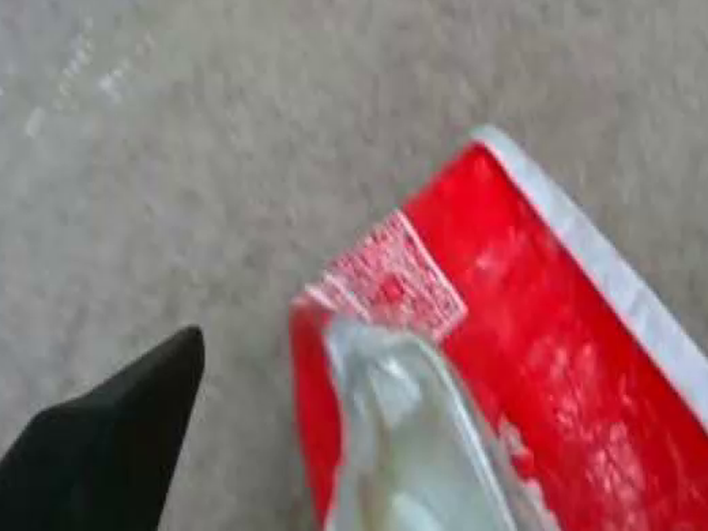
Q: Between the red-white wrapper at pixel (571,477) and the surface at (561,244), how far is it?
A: Close to 0.040 metres.
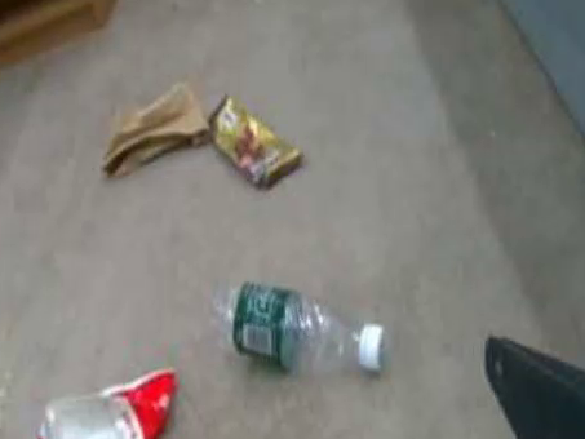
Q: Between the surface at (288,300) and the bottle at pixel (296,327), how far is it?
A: Close to 0.022 metres.
